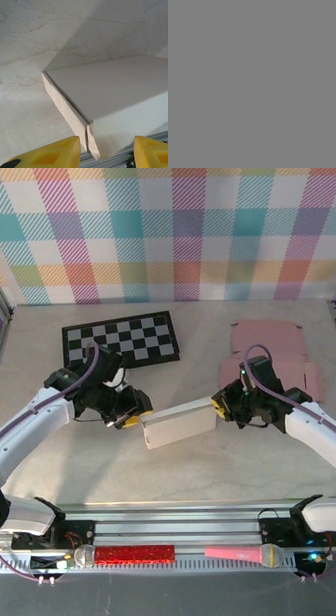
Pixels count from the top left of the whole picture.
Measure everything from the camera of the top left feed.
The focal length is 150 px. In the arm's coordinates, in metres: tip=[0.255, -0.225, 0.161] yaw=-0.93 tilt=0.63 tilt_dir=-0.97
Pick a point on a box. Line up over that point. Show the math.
Box: at (130, 88)
Where the gripper would land: (103, 140)
Error right in the image ~ 0.048 m
Error up in the image ~ 0.013 m
Image right, in the arm's axes = (cos(yaw), sin(yaw)) = (cos(-0.93), sin(-0.93)) = (0.598, -0.802)
Image up, in the arm's axes = (-sin(yaw), cos(yaw)) = (0.802, 0.598)
Move = error right * image right + error up * image up = 0.048 * (0.598, -0.802) + 0.013 * (0.802, 0.598) = (0.039, -0.031) m
New position = tip + move = (0.255, -0.225) + (0.039, -0.031) = (0.294, -0.256) m
Distance to move = sqrt(0.039**2 + (-0.031)**2) = 0.050 m
Lined up before the move (within 0.02 m)? 0.050 >= 0.02, so no
